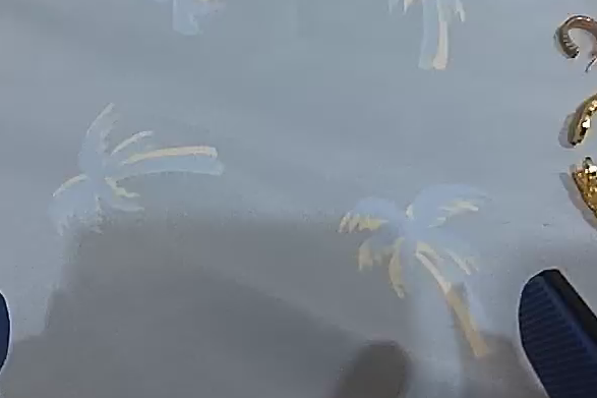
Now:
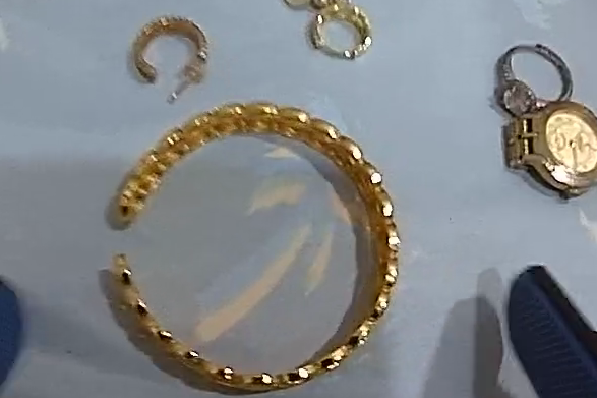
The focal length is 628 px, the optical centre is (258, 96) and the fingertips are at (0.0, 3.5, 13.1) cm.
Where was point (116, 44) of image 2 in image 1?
[543, 28]
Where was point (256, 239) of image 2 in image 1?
out of view
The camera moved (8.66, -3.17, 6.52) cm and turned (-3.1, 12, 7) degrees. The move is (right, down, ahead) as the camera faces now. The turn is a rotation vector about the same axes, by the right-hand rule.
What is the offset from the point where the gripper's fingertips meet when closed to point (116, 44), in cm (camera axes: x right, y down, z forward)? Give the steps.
Same point in image 1: (543, 28)
Lens distortion: too large to triangulate
Depth ≈ 15.1 cm
Right of the camera = (x - centre x) × depth / focal length = (116 - 258) × 15.1 / 628 = -3.4 cm
Down from the camera = (y - centre y) × depth / focal length = (44 - 96) × 15.1 / 628 = -1.3 cm
From the fingertips = (right, down, depth) - fingertips = (-3.4, -1.3, 15.1) - (0.0, 3.5, 13.1) = (-3.4, -4.8, 2.0) cm
Between the fingers? no
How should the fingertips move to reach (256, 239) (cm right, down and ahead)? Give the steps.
Same point in image 1: out of view, so can't triangulate
Depth ≈ 12.6 cm
Right of the camera = (x - centre x) × depth / focal length = (256 - 258) × 12.6 / 628 = 0.0 cm
Down from the camera = (y - centre y) × depth / focal length = (239 - 96) × 12.6 / 628 = 2.9 cm
From the fingertips = (right, down, depth) - fingertips = (0.0, 2.9, 12.6) - (0.0, 3.5, 13.1) = (0.0, -0.6, -0.5) cm
Between the fingers? yes
